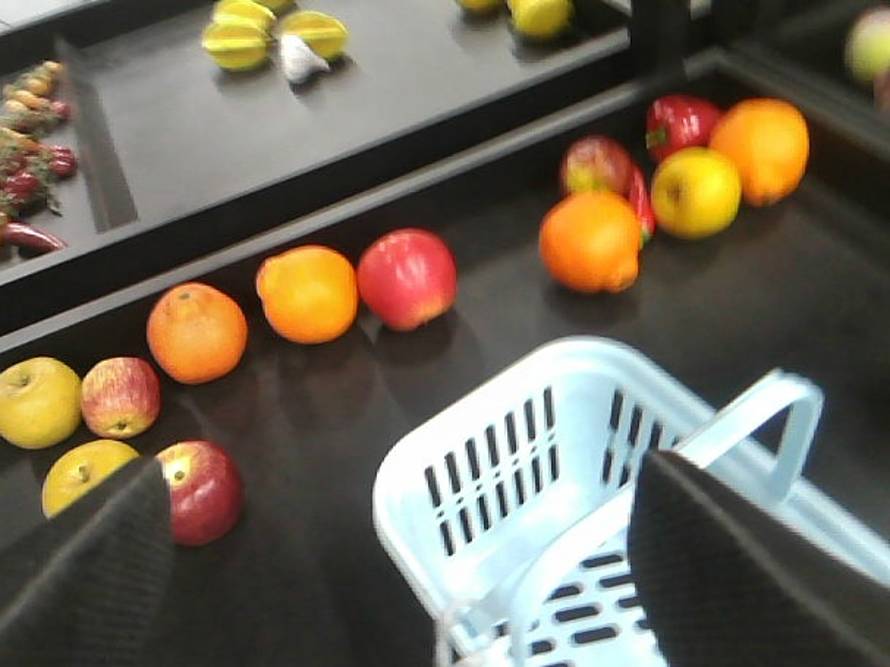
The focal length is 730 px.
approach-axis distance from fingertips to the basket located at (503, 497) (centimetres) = 35.5
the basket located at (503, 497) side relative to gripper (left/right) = right
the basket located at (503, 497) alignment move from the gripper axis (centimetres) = 7.8 right, 25.2 down
